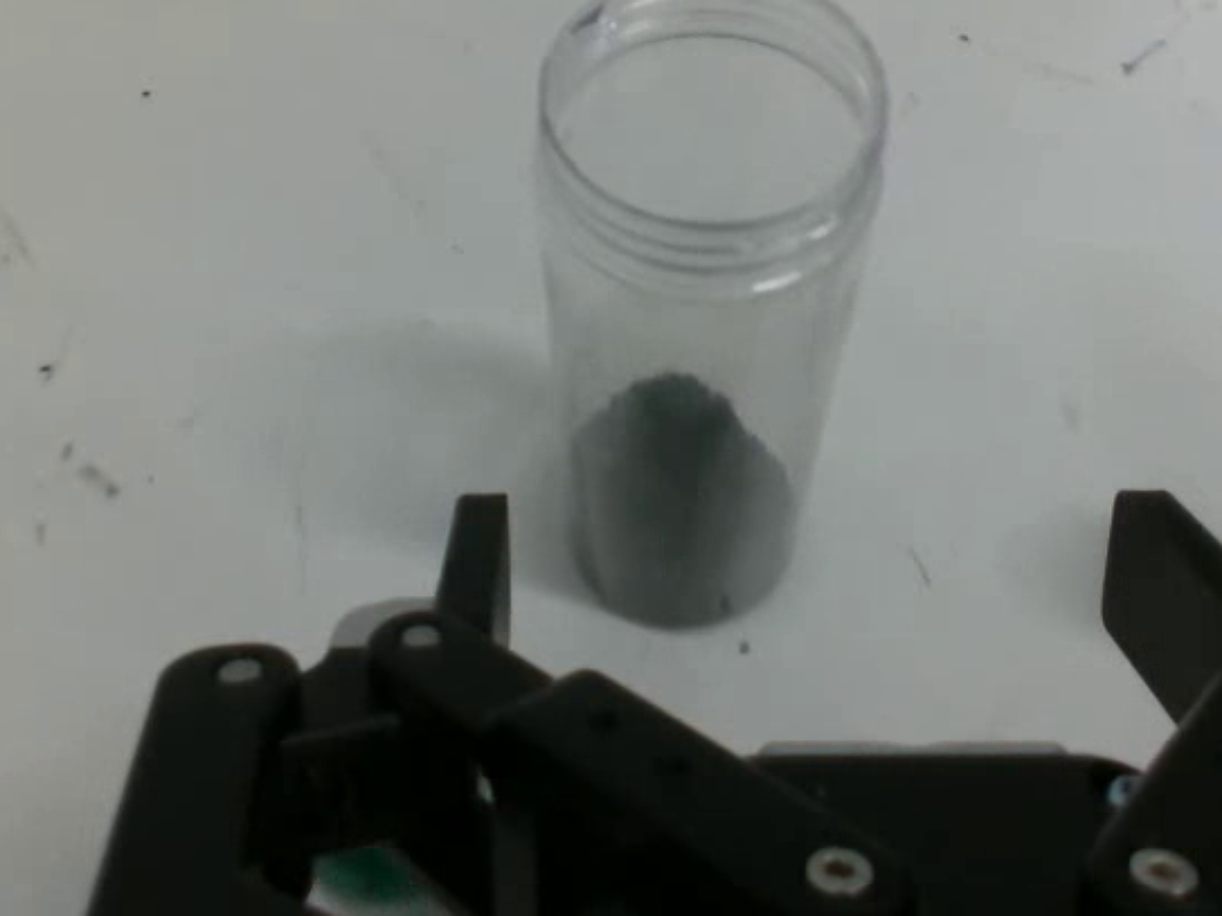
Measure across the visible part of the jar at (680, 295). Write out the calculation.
Physical size ≈ 5.8 cm
Endpoints: (547, 295), (854, 295)
Size in pixels = 854 − 547 = 307 px
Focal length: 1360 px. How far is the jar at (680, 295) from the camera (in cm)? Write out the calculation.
Depth = focal length × physical size ÷ size in pixels = 1360 × 5.8 ÷ 307 = 25.7 cm
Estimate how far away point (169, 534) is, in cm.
39.3
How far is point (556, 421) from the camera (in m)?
0.409
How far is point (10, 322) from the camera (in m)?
0.434
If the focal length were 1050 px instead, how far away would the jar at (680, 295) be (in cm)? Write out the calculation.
Depth = focal length × physical size ÷ size in pixels = 1050 × 5.8 ÷ 307 = 19.8 cm
